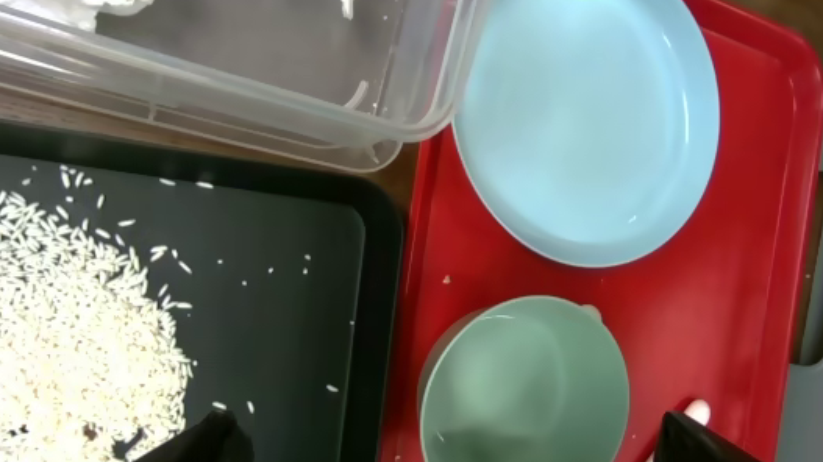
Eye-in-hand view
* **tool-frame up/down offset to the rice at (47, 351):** Down by 6.1 centimetres.
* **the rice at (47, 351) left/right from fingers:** Left by 17.8 centimetres.
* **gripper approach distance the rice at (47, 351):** 10.8 centimetres.
